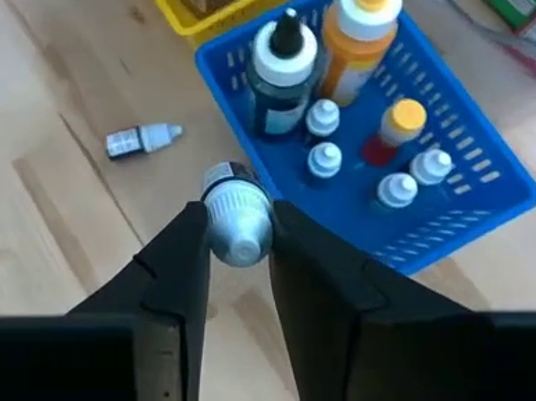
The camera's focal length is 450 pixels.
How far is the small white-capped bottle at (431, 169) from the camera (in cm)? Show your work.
Actual size ≈ 1.9 cm
Edge pixels: (431, 150), (431, 185)
Apparent size = 185 - 150 = 35 px
Depth = focal length × actual size / apparent size = 450 × 1.9 / 35 = 24.4 cm
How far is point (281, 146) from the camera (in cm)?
28.4
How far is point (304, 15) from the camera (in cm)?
25.7
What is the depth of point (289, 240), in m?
0.084
